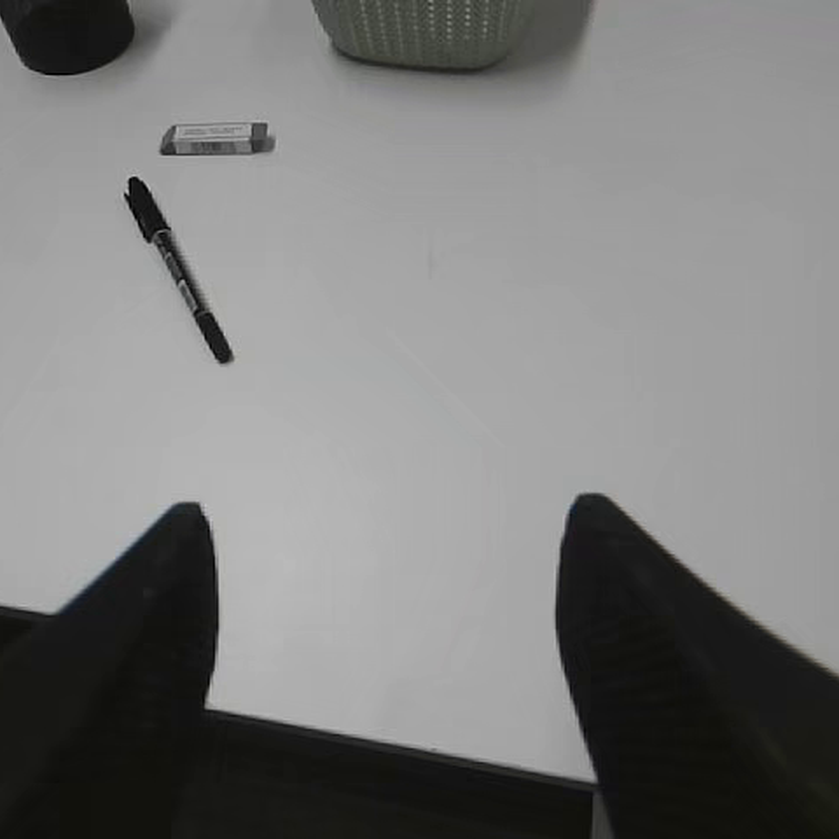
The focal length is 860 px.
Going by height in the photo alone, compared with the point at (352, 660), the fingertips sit higher.
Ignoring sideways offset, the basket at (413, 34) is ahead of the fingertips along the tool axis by 44.1 centimeters.
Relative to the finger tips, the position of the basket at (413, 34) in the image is higher.
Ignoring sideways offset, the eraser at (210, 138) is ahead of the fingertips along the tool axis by 40.9 centimeters.
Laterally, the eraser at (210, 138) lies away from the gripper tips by 9.5 centimeters to the left.
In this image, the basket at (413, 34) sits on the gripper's right.
